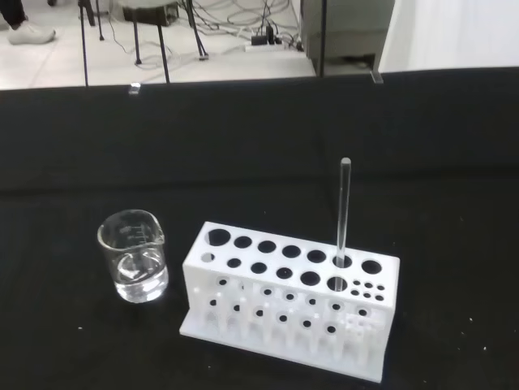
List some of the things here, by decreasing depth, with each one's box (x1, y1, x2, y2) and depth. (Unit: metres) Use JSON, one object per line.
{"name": "white shoe", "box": [7, 20, 55, 45], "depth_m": 2.910}
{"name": "glass beaker", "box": [97, 210, 169, 303], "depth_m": 0.619}
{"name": "white test tube rack", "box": [180, 222, 400, 382], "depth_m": 0.528}
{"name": "glass stirring rod", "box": [335, 158, 351, 292], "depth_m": 0.410}

